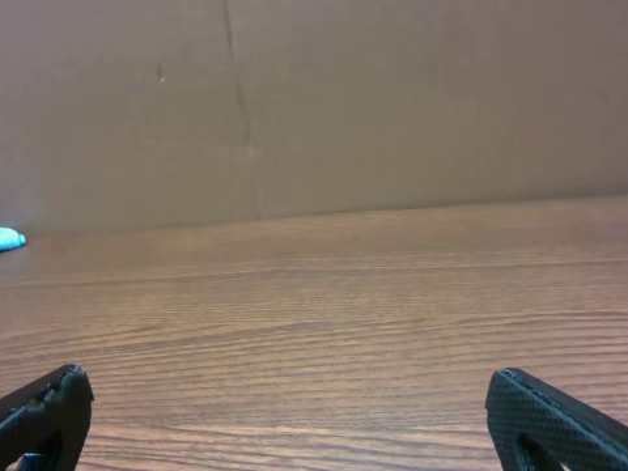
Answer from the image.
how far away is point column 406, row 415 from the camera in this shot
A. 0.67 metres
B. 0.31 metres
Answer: B
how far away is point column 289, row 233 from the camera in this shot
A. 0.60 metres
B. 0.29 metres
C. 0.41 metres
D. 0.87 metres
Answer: A
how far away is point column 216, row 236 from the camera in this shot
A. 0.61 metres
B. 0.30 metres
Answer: A
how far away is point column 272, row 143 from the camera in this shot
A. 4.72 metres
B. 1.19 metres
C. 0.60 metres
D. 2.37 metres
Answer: C
